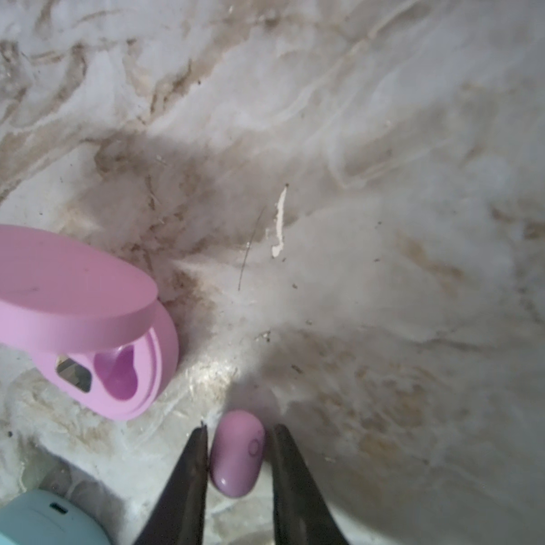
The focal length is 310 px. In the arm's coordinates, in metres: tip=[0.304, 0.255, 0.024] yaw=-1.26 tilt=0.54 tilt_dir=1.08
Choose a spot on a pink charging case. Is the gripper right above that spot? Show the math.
Pink charging case: at (48, 296)
Where the gripper would land: (235, 444)
Offset right in the picture ≈ -0.023 m
Offset up in the picture ≈ 0.048 m
Picture right, in the arm's axes = (cos(yaw), sin(yaw)) = (cos(-1.26), sin(-1.26)) = (0.306, -0.952)
Picture up, in the arm's axes = (-sin(yaw), cos(yaw)) = (0.952, 0.306)
Move = offset right × picture right + offset up × picture up = -0.023 × (0.306, -0.952) + 0.048 × (0.952, 0.306) = (0.039, 0.037) m
Goal = tip + move = (0.304, 0.255) + (0.039, 0.037) = (0.343, 0.292) m
Length of the move = √(0.039² + 0.037²) = 0.054 m
Lined up (within 0.02 m)? 0.054 ≥ 0.02, so no
